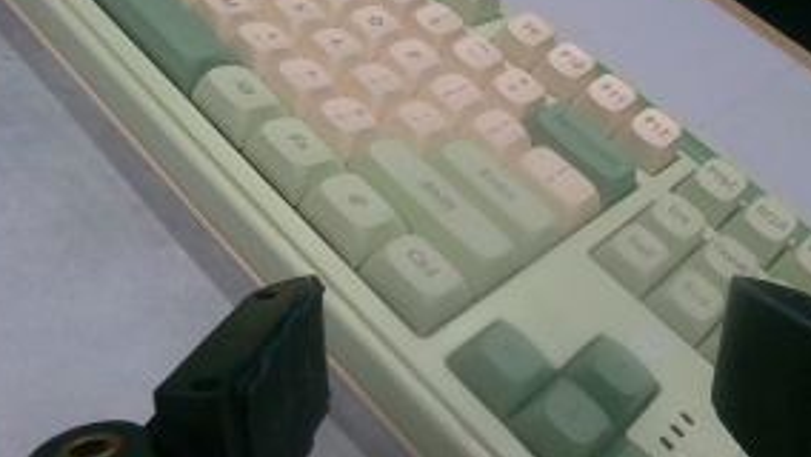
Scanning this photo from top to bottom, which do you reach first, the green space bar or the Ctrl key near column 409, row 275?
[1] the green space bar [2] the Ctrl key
1
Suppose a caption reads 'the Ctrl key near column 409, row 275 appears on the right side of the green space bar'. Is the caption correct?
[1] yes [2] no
1
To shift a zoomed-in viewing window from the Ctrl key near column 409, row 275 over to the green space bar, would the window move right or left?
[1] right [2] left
2
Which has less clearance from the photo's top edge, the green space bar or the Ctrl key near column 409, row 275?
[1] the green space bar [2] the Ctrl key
1
